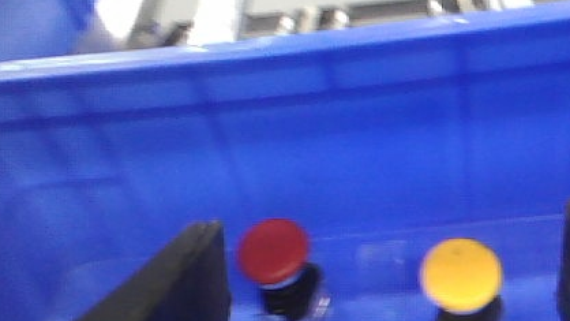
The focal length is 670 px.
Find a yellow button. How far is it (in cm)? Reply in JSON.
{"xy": [460, 272], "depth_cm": 33.2}
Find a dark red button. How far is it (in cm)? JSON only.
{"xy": [272, 249], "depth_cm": 35.6}
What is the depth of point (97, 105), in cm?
36.2
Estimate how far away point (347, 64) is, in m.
0.35
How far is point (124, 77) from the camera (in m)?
0.35
